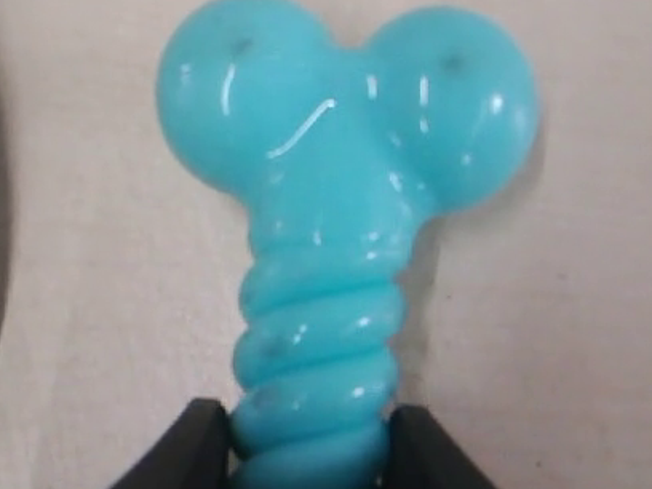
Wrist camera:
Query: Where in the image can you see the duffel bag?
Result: I can't find the duffel bag in this picture.
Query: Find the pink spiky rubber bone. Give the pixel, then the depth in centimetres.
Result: I don't see any pink spiky rubber bone in this image.
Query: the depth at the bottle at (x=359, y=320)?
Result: I don't see a bottle.
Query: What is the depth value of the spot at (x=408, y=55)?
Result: 12.1 cm or so.
